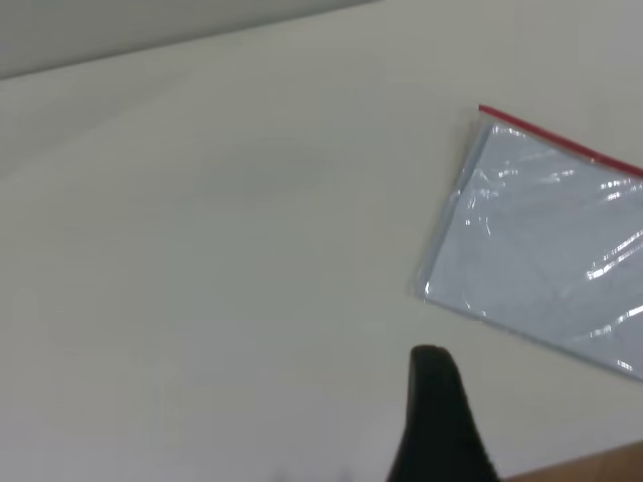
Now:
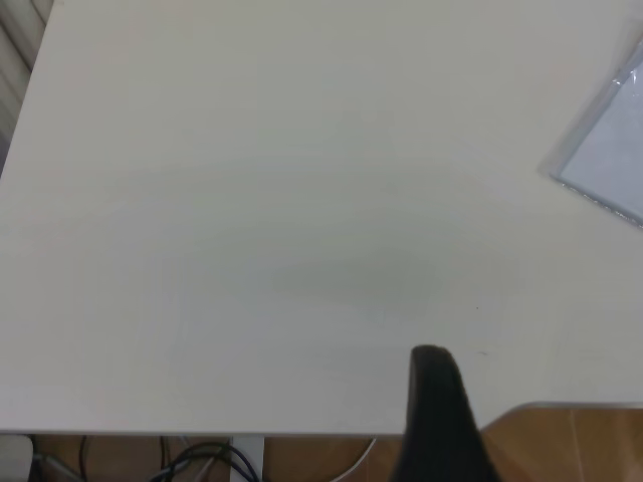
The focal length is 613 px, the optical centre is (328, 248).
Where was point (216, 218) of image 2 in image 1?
[147, 410]
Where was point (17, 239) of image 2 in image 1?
out of view
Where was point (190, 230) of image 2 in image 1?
[127, 428]
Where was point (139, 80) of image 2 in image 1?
[40, 290]
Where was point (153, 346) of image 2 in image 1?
out of view
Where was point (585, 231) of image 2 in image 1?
[447, 340]
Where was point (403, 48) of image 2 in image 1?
[269, 201]
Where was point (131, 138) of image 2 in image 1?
[49, 351]
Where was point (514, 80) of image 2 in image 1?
[367, 213]
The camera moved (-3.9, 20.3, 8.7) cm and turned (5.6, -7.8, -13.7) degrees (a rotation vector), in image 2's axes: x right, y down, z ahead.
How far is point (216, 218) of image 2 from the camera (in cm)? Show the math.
In image 1: (147, 410)
Lens distortion: small
Corrected for the turn = (147, 410) rotated by (-5.6, 7.8, 13.7) degrees = (191, 431)
Parallax in y = 431 − 218 = 213 px
Pixels from centre = 431 − 248 = 183 px
Depth = (focal length × move down − pixels from centre × move ahead) / parallax = (613 × 20.3 − 183 × 8.7) / 213 = (12443.9 − 1592.1) / 213 = 10851.8 / 213 = 50.9 cm
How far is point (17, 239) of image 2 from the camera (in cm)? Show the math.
In image 1: out of view, so can't triangulate
Estimated depth ≈ 50.5 cm
